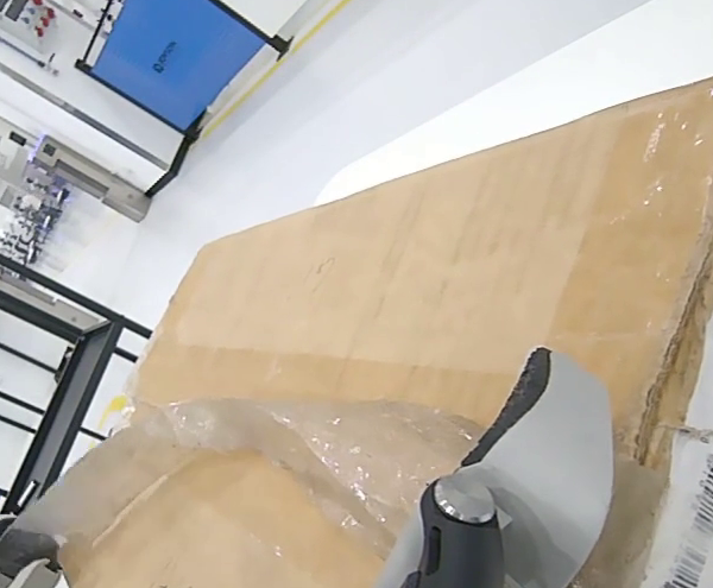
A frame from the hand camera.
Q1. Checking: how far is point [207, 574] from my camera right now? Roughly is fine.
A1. Approximately 20 centimetres.

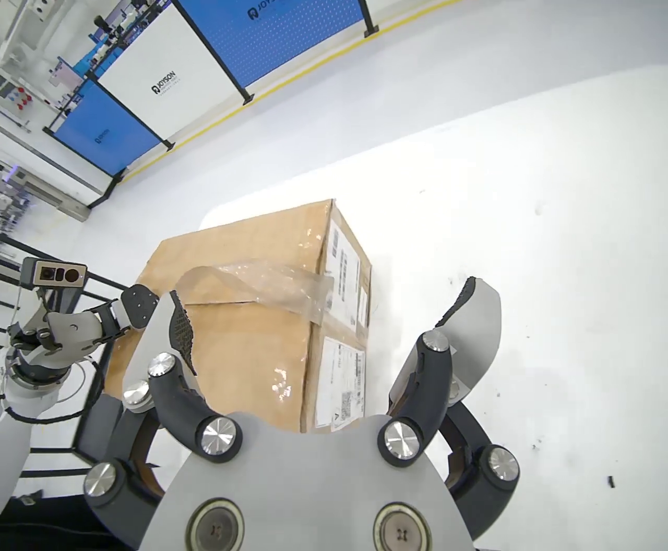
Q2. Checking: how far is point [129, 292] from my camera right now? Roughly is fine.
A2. Approximately 32 centimetres.

